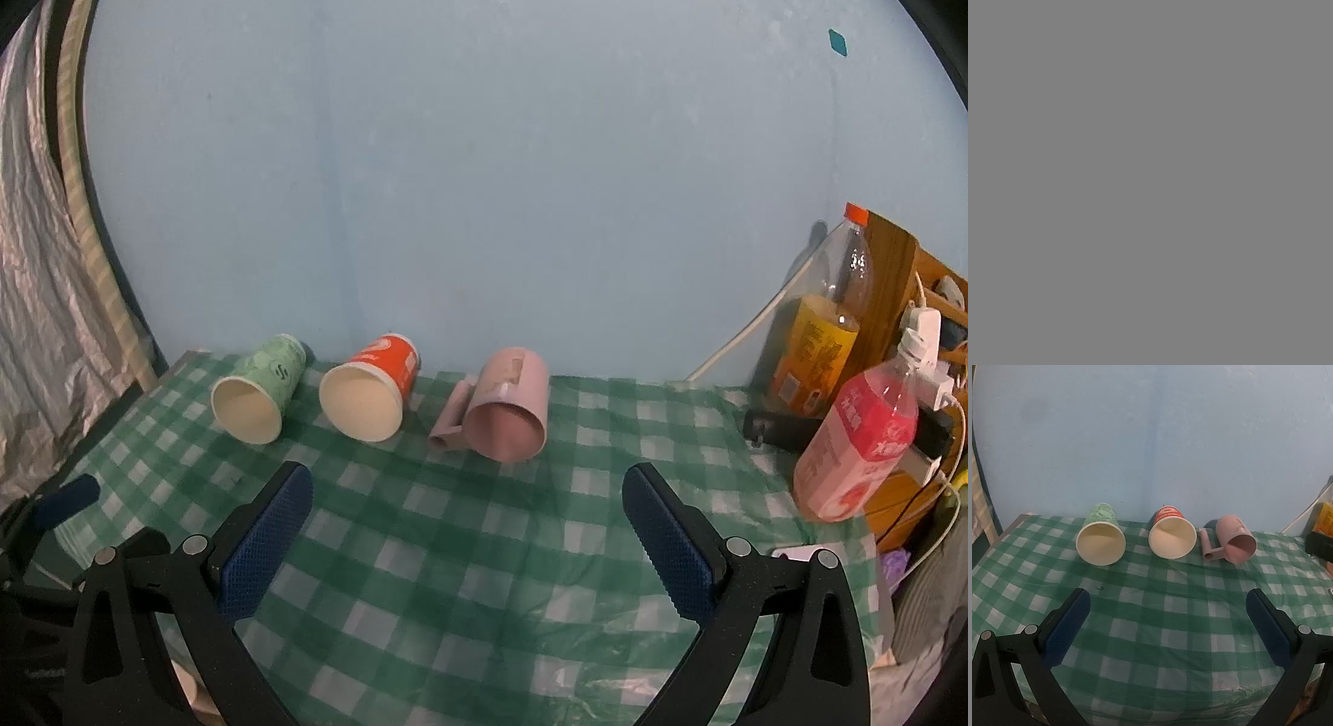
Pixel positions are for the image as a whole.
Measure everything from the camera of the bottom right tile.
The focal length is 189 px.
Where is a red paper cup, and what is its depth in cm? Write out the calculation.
Pixel: (1172, 533)
Endpoints: (1153, 552), (1185, 519)
Apparent size = √((1185 − 1153)² + (552 − 519)²) = 46 px
Actual size ≈ 8.8 cm
Depth = focal length × actual size / apparent size = 189 × 8.8 / 46 = 36.2 cm
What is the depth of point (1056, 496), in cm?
41.2
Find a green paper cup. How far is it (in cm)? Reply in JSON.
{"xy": [1101, 539], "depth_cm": 34.3}
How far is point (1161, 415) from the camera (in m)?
0.33
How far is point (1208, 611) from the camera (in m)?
0.27
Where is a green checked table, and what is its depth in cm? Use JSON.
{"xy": [1156, 621], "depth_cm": 24.8}
